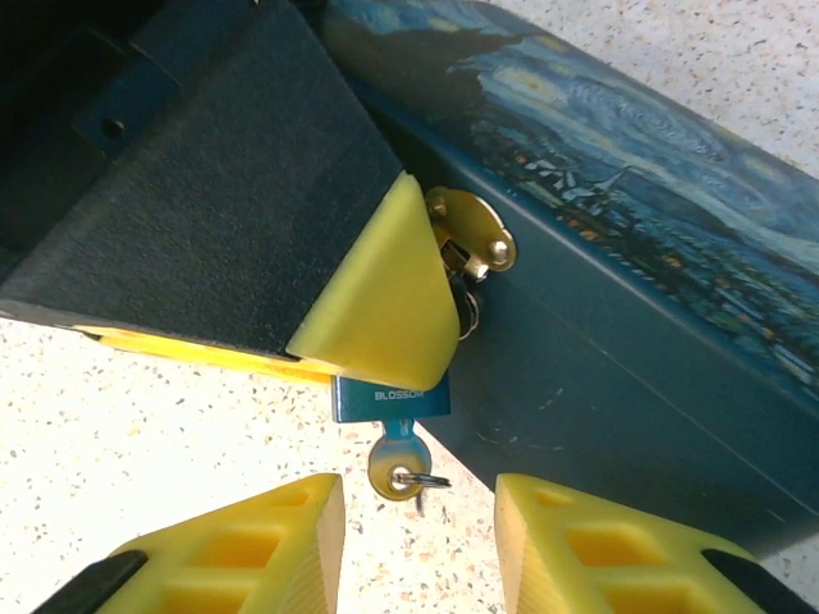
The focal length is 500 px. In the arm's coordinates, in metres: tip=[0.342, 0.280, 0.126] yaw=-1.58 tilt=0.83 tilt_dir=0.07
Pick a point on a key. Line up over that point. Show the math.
Key: at (396, 467)
Going straight down, the gripper lands at: (424, 498)
Offset right in the image ≈ -0.005 m
Offset up in the image ≈ 0.006 m
Image right, in the arm's axes = (cos(yaw), sin(yaw)) = (cos(-1.58), sin(-1.58)) = (-0.009, -1.000)
Image up, in the arm's axes = (-sin(yaw), cos(yaw)) = (1.000, -0.009)
Move = offset right × image right + offset up × image up = -0.005 × (-0.009, -1.000) + 0.006 × (1.000, -0.009) = (0.006, 0.005) m
Goal = tip + move = (0.342, 0.280) + (0.006, 0.005) = (0.348, 0.285) m
Distance to move = √(0.006² + 0.005²) = 0.008 m
Lined up already (within 0.02 m)? 0.008 < 0.02, so yes
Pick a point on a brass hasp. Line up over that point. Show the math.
Brass hasp: at (476, 237)
Going straight down, the gripper lands at: (424, 498)
Offset right in the image ≈ 0.014 m
Offset up in the image ≈ 0.049 m
Image right, in the arm's axes = (cos(yaw), sin(yaw)) = (cos(-1.58), sin(-1.58)) = (-0.009, -1.000)
Image up, in the arm's axes = (-sin(yaw), cos(yaw)) = (1.000, -0.009)
Move = offset right × image right + offset up × image up = 0.014 × (-0.009, -1.000) + 0.049 × (1.000, -0.009) = (0.049, -0.014) m
Goal = tip + move = (0.342, 0.280) + (0.049, -0.014) = (0.391, 0.266) m
Distance to move = √(0.049² + (-0.014)²) = 0.051 m
Lined up already (within 0.02 m)? 0.051 ≥ 0.02, so no
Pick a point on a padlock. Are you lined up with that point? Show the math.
Padlock: at (390, 399)
Going straight down, the gripper lands at: (424, 498)
Offset right in the image ≈ -0.005 m
Offset up in the image ≈ 0.019 m
Image right, in the arm's axes = (cos(yaw), sin(yaw)) = (cos(-1.58), sin(-1.58)) = (-0.009, -1.000)
Image up, in the arm's axes = (-sin(yaw), cos(yaw)) = (1.000, -0.009)
Move = offset right × image right + offset up × image up = -0.005 × (-0.009, -1.000) + 0.019 × (1.000, -0.009) = (0.019, 0.005) m
Goal = tip + move = (0.342, 0.280) + (0.019, 0.005) = (0.361, 0.285) m
Distance to move = √(0.019² + 0.005²) = 0.01965 m
Lined up (within 0.02 m)? 0.01965 < 0.02, so yes
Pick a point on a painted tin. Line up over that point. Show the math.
Painted tin: at (614, 320)
Going straight down, the gripper lands at: (424, 498)
Offset right in the image ≈ 0.038 m
Offset up in the image ≈ 0.030 m
Image right, in the arm's axes = (cos(yaw), sin(yaw)) = (cos(-1.58), sin(-1.58)) = (-0.009, -1.000)
Image up, in the arm's axes = (-sin(yaw), cos(yaw)) = (1.000, -0.009)
Move = offset right × image right + offset up × image up = 0.038 × (-0.009, -1.000) + 0.030 × (1.000, -0.009) = (0.030, -0.038) m
Goal = tip + move = (0.342, 0.280) + (0.030, -0.038) = (0.372, 0.242) m
Distance to move = √(0.030² + (-0.038)²) = 0.048 m
Lined up already (within 0.02 m)? 0.048 ≥ 0.02, so no
